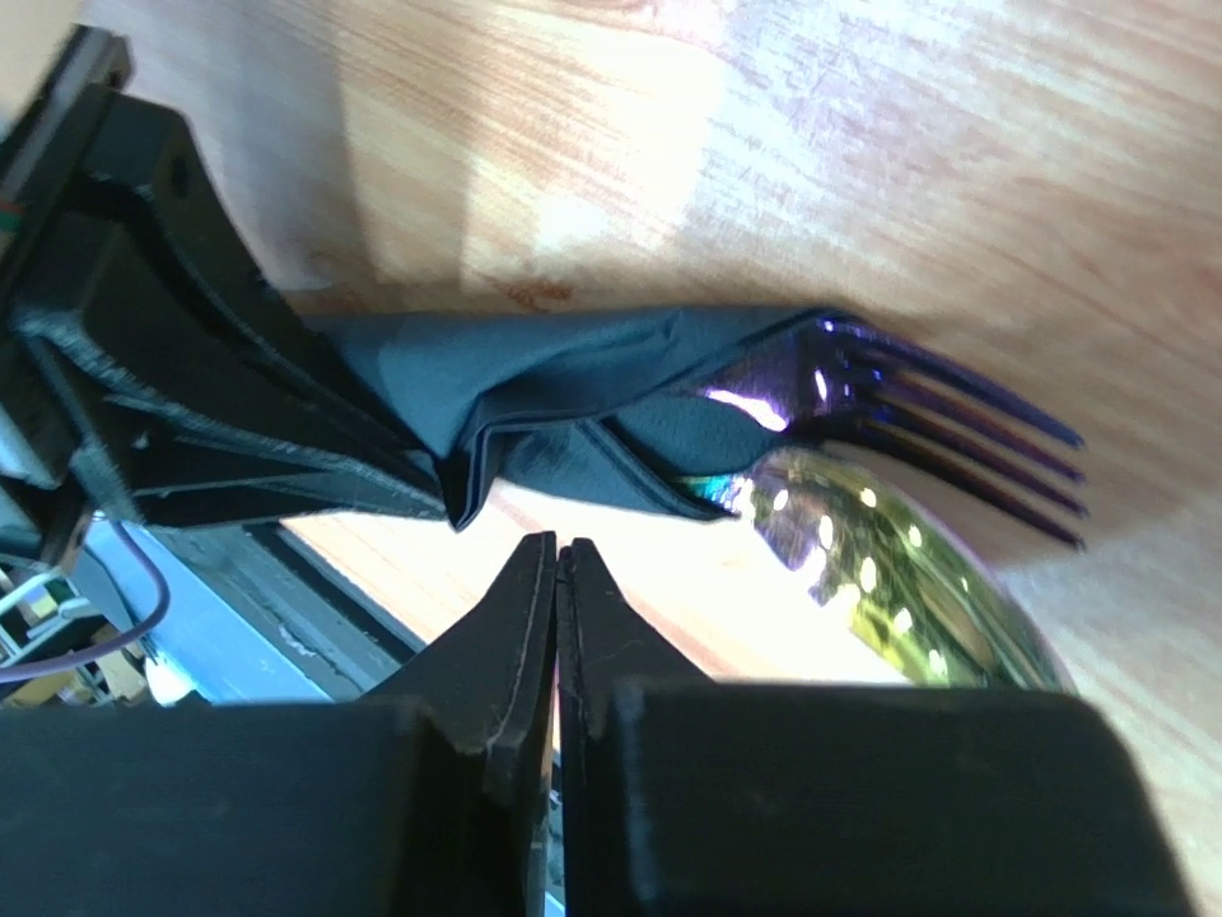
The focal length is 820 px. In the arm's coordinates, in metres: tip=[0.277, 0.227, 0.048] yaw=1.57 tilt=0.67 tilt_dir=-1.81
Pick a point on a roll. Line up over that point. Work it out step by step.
Roll: at (574, 382)
Spot straight below the gripper: (638, 466)
Error right in the image ≈ -0.013 m
Error up in the image ≈ 0.018 m
Image right, in the arm's axes = (cos(yaw), sin(yaw)) = (cos(1.57), sin(1.57)) = (0.001, 1.000)
Image up, in the arm's axes = (-sin(yaw), cos(yaw)) = (-1.000, 0.001)
Move = error right · image right + error up · image up = -0.013 · (0.001, 1.000) + 0.018 · (-1.000, 0.001) = (-0.018, -0.013) m
Target = tip + move = (0.277, 0.227) + (-0.018, -0.013) = (0.259, 0.214) m
Length of the move = √((-0.018)² + (-0.013)²) = 0.022 m
Already lined up (within 0.02 m)? 0.022 ≥ 0.02, so no
